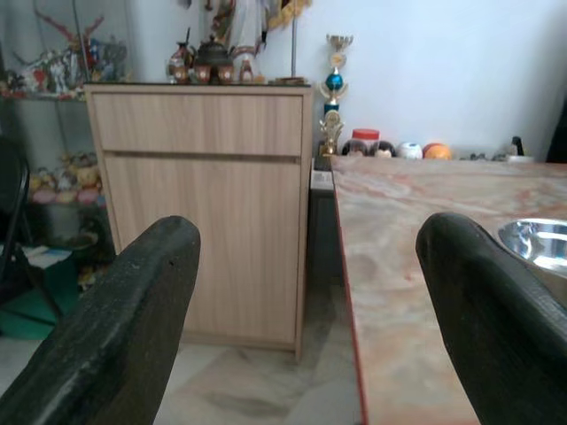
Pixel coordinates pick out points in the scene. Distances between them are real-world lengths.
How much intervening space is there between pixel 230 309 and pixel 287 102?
2.142 ft

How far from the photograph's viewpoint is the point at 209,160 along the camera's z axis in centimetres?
93.3

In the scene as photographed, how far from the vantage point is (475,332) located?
0.07m

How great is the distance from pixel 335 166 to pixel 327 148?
55.7cm

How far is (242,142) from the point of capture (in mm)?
906

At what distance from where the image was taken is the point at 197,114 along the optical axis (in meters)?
0.89

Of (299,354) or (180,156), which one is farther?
(299,354)

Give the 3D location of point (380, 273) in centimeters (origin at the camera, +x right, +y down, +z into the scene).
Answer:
(9.8, 6.3, 38.1)

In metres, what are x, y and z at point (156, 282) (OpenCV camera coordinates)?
(-0.026, 0.013, 0.070)

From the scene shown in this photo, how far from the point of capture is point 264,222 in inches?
38.94

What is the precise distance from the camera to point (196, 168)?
0.94m

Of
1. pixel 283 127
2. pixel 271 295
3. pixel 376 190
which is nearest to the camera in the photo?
pixel 376 190

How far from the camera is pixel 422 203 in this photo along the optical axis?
579mm

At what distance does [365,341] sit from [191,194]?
0.78 meters

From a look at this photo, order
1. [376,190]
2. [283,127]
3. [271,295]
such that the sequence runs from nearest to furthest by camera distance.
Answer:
1. [376,190]
2. [283,127]
3. [271,295]

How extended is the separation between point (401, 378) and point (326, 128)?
1.14 m

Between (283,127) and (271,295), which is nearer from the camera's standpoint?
(283,127)

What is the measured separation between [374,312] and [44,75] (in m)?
1.40

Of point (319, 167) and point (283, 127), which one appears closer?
point (283, 127)

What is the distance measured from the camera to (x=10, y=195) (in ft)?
2.81

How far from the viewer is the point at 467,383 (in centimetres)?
7.8

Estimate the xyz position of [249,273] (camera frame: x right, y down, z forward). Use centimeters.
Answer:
(-11.6, 17.5, 106.1)

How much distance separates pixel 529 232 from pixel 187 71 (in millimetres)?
817
